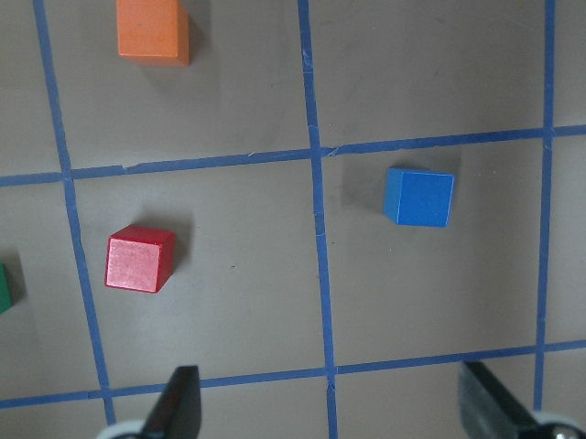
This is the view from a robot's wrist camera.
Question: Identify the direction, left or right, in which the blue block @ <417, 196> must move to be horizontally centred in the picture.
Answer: left

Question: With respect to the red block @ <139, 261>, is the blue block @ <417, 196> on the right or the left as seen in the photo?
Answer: right

